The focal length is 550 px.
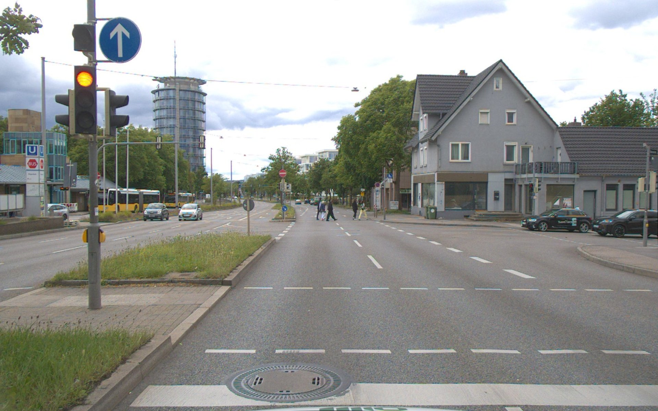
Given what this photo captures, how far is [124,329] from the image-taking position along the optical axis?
20.4ft

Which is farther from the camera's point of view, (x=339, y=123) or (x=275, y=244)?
(x=339, y=123)

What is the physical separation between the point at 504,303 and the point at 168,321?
16.3ft

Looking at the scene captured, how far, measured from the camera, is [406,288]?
996cm

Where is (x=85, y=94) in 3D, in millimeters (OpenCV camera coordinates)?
(-3280, -1358, 7303)

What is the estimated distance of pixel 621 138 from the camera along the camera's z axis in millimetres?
42722

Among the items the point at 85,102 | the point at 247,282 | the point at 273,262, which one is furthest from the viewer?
the point at 273,262

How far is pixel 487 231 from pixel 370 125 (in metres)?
31.3

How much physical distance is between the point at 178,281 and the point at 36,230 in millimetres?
24231

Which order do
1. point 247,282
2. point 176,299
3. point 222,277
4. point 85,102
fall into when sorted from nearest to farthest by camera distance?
1. point 85,102
2. point 176,299
3. point 222,277
4. point 247,282

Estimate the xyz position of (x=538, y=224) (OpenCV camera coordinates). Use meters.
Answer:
(12.65, 1.34, 34.21)

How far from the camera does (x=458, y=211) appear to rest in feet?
144

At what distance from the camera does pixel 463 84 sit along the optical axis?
48.6 meters

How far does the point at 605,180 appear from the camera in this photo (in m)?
40.2

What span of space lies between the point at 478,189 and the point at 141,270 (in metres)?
40.5

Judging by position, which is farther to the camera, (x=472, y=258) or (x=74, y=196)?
(x=74, y=196)

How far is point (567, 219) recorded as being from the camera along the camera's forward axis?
34046 mm

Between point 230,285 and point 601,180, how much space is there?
37.2m

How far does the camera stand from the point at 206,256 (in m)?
12.5

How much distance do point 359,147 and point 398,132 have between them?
4.73 meters

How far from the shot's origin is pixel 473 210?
44.0m

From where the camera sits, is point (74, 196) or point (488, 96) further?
point (74, 196)

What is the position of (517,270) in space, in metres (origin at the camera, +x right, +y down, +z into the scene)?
(4.26, 1.52, 12.88)
